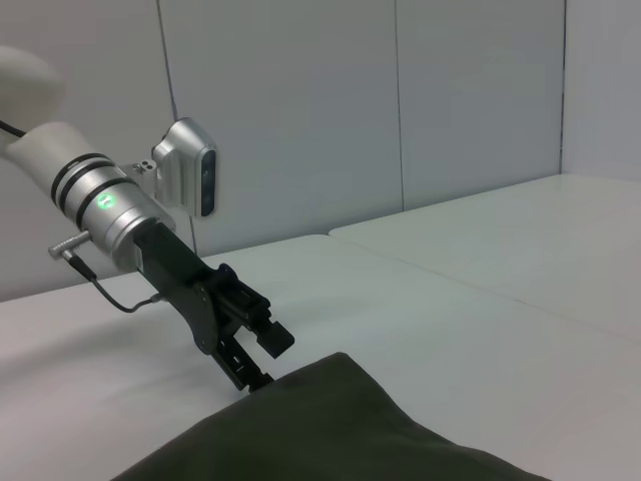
Input: distance from camera to the point at <409, 384>?
Output: 49.5 cm
Input: Estimate the distance from the camera to the point at <603, 43>.
Output: 113.4 cm
Input: Based on this photo, what's the distance between the point at <397, 29> and the point at <344, 99>?
Output: 15.0 cm
Input: At what distance from the camera does the point at <397, 29> appear?
Output: 101.2 cm
Input: Does the gap between the lens and the point at <460, 418> exceed 30 cm?
Output: Yep
Input: What's the camera depth reading for the point at <304, 107>?
Output: 95.9 cm
